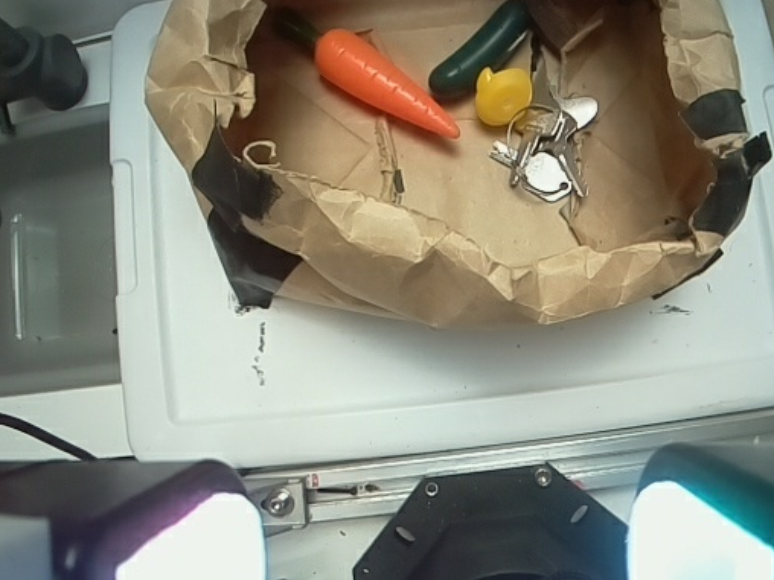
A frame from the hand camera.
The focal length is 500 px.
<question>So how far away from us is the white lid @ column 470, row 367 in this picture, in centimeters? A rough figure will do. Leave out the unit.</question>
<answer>30</answer>
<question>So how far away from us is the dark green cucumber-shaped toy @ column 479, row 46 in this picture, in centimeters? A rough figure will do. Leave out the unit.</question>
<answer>29</answer>
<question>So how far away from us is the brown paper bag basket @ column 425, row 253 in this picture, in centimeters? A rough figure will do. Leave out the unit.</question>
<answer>19</answer>
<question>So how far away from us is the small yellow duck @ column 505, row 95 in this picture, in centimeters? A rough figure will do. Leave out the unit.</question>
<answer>28</answer>
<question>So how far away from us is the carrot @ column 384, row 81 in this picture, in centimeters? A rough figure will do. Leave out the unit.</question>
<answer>28</answer>
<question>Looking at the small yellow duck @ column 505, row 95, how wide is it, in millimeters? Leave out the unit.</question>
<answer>32</answer>
